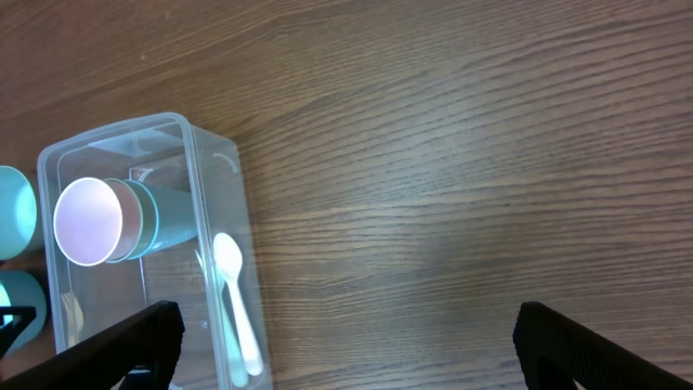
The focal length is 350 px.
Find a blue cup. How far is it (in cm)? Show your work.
Position in the image: (20, 222)
Opposite edges: (21, 173), (21, 254)
Size in pixels = 254 − 173 = 81 px
True size ≈ 10.6 cm
Distance from the camera = focal length × true size / size in pixels = 350 × 10.6 / 81 = 45.8 cm
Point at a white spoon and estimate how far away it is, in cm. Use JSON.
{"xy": [227, 250], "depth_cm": 40.3}
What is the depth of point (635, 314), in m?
0.292
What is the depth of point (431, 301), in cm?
33.9
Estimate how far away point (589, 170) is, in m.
0.303
